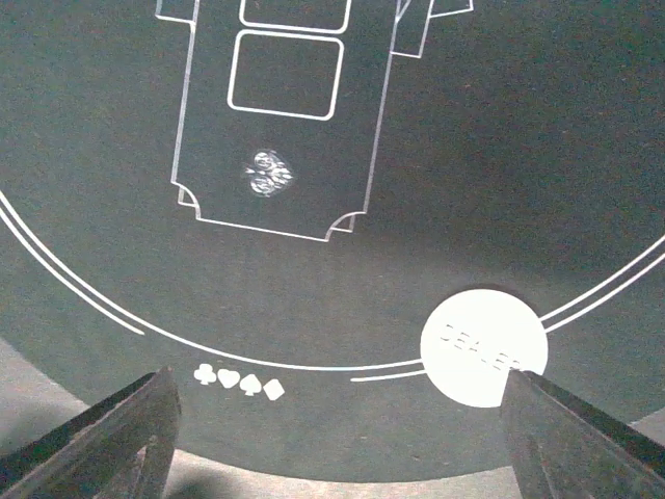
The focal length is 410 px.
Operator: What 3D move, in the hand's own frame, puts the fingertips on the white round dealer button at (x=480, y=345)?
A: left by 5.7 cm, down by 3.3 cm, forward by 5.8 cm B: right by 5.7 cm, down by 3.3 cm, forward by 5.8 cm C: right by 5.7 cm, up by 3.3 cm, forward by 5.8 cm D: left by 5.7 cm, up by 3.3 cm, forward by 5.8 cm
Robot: B
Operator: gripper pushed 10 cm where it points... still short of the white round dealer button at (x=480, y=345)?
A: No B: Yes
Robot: A
